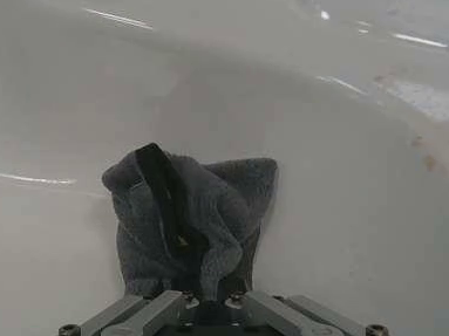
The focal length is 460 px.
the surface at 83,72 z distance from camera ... 24 centimeters
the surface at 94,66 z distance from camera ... 24 centimeters
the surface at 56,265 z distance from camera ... 25 centimeters
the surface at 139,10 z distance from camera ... 23 centimeters
